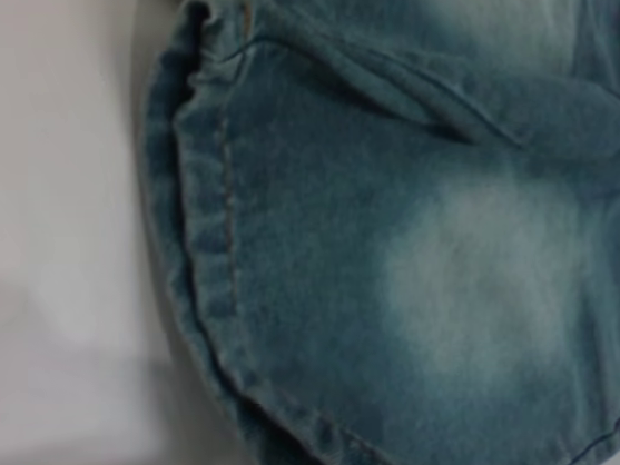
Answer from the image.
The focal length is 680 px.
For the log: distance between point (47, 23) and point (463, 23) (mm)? 184 millimetres
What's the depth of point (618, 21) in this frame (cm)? 41.5 centimetres
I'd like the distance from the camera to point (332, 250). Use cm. 21.5 centimetres
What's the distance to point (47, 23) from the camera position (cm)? 15.2 centimetres
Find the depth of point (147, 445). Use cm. 16.6 centimetres
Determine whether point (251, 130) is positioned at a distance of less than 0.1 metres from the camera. no
